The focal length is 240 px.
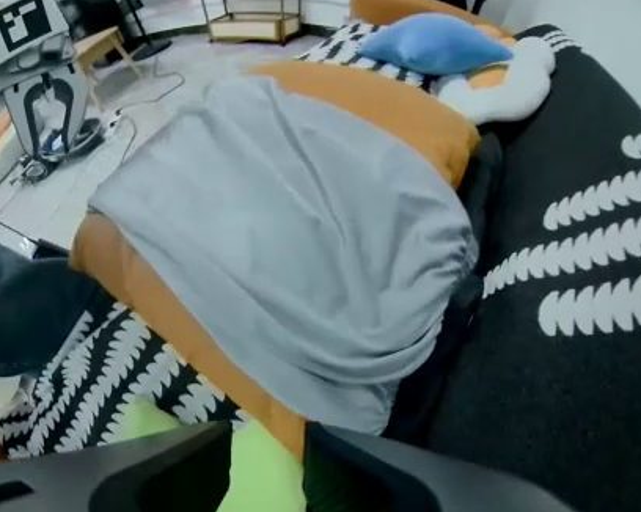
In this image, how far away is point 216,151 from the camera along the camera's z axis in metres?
0.209

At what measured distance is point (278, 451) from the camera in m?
0.149

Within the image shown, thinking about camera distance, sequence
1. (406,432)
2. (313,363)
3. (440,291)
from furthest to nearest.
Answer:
(406,432) > (440,291) > (313,363)

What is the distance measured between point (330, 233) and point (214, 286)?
0.097 m

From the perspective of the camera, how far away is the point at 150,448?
0.140 feet

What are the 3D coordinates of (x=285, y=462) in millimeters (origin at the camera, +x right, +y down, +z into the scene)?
(-22, 166, 146)

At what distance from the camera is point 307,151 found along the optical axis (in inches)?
8.18

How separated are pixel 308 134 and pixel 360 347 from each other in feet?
0.610

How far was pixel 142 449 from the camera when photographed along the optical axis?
0.041 metres

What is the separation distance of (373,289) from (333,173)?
10.1 cm

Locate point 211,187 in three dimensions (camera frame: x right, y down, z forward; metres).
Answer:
(-0.091, -0.062, 0.194)

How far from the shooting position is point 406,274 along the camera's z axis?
0.182 metres

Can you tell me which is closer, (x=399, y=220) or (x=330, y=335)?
(x=330, y=335)

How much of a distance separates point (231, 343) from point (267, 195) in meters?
0.119

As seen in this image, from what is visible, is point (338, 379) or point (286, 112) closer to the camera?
point (338, 379)

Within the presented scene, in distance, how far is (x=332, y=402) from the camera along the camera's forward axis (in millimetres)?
156

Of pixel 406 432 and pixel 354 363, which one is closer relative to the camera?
pixel 354 363

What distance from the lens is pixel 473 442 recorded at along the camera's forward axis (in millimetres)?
157

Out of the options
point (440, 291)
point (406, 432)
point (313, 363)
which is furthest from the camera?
point (406, 432)

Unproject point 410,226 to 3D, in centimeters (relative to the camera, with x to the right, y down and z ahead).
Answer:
(7.2, -2.4, 19.4)

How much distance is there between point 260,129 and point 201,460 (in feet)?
0.838

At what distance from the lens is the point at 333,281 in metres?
0.175

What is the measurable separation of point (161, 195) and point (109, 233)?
70 mm
